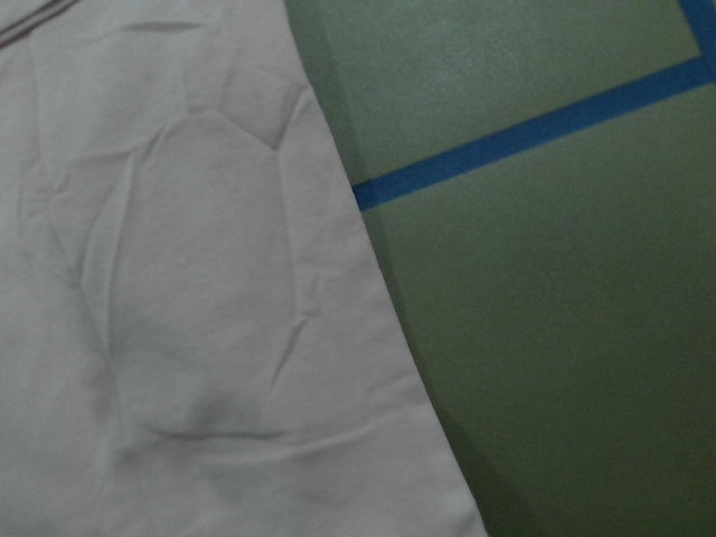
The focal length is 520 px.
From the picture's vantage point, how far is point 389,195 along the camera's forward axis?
0.611 feet

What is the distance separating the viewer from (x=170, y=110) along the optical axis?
202 mm

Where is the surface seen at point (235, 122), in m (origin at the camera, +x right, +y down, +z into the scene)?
(-0.047, -0.055, 0.198)

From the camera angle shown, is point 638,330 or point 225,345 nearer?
point 638,330

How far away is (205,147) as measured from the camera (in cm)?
19.8

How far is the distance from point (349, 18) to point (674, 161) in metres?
0.126

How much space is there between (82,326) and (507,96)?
0.180 m

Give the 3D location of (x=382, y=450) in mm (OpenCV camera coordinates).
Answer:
(8, 63, 178)

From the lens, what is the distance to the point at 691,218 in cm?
16.8

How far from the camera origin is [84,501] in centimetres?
19.2

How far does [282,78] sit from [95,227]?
0.306 ft

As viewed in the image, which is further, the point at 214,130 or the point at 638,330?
the point at 214,130

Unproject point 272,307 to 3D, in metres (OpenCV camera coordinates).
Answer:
(-0.032, 0.015, 0.189)

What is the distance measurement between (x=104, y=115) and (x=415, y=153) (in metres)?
0.126

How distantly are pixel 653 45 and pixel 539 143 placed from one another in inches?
1.99

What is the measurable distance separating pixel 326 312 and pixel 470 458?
7.0cm

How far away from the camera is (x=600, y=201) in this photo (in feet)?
0.570

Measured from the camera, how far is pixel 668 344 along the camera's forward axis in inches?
6.54

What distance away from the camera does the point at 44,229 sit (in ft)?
0.677

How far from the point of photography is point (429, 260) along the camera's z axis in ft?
0.596
